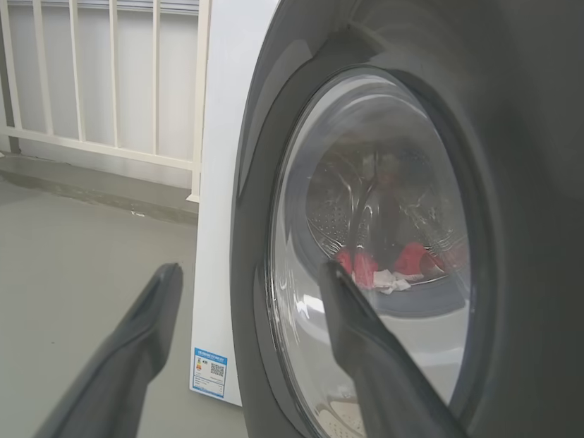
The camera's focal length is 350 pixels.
Seen from the camera, of point (3, 89) and the blue label near (209, 372) the further one is point (3, 89).
The camera depth at point (176, 41) is 110.5 centimetres.
Relative to the camera, point (43, 223) sits at a depth of 111.8 centimetres.
